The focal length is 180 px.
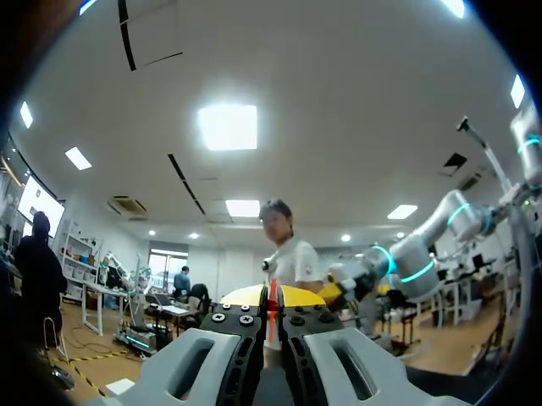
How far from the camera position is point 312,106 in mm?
1559

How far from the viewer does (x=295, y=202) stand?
3.222m

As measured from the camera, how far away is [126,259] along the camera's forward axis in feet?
12.606

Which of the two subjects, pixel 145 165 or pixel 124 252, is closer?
pixel 145 165

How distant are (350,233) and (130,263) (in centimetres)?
651.6

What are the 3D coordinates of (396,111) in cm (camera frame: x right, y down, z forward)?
(137.8, -111.0, 145.9)

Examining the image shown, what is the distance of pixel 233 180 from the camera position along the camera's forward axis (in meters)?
2.595

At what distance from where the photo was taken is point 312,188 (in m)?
2.845

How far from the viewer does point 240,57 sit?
108.1cm

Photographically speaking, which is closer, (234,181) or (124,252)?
(234,181)

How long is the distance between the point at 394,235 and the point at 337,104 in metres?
4.940

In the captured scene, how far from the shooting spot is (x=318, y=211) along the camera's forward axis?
3.534m

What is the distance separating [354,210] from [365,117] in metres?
2.307

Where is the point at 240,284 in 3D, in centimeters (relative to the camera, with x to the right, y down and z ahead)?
(-96.2, 208.9, 458.8)

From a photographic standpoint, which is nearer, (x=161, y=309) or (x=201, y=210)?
(x=161, y=309)

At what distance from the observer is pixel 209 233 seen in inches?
164.96

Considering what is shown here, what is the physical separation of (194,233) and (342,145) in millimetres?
3915

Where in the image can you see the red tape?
(273, 306)
